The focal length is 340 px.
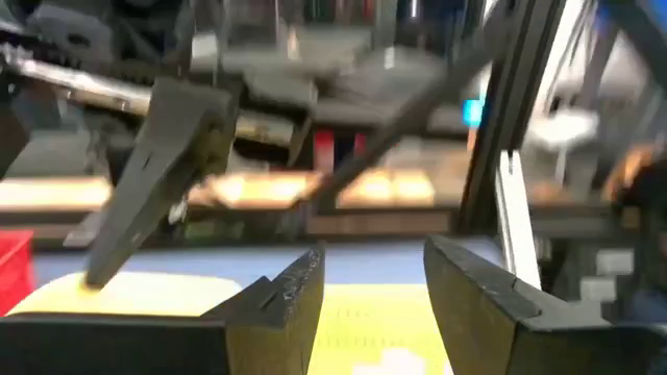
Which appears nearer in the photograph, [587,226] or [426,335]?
[426,335]

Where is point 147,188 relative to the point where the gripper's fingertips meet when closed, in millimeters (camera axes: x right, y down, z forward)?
(-79, -20, 12)

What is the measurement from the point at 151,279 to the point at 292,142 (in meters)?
0.172

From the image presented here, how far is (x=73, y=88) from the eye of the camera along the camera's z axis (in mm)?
141

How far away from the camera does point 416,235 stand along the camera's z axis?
384 millimetres

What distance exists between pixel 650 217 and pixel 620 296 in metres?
0.108

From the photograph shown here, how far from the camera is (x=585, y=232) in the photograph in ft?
1.270

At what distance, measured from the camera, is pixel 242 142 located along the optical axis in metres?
0.160

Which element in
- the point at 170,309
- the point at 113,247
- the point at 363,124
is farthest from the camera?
the point at 363,124

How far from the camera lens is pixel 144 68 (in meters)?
0.144

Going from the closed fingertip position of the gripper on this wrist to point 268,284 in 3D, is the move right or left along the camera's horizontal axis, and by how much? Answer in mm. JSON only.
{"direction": "left", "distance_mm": 24}

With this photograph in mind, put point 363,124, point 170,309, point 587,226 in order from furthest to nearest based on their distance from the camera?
point 363,124 → point 587,226 → point 170,309

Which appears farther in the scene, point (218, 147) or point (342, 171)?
point (342, 171)

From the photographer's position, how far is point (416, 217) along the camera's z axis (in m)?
0.416

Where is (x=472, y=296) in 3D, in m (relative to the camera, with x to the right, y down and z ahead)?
(0.030, 0.023, 0.073)

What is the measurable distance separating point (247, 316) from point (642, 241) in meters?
0.512

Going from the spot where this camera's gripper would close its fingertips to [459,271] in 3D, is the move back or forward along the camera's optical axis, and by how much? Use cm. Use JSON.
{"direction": "back", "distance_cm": 3.0}

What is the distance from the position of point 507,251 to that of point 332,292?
186 millimetres

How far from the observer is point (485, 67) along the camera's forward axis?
0.297 m

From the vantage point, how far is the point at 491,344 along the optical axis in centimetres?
6.7

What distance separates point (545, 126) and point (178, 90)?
1141 millimetres

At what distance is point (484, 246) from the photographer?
380 millimetres

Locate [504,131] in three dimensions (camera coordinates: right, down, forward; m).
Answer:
(0.163, -0.057, 0.325)

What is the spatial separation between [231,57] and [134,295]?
54.3 cm

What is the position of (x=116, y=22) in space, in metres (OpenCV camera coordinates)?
(-0.090, -0.069, 0.136)

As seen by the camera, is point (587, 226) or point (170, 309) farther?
point (587, 226)

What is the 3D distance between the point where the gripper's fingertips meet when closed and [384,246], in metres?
0.278
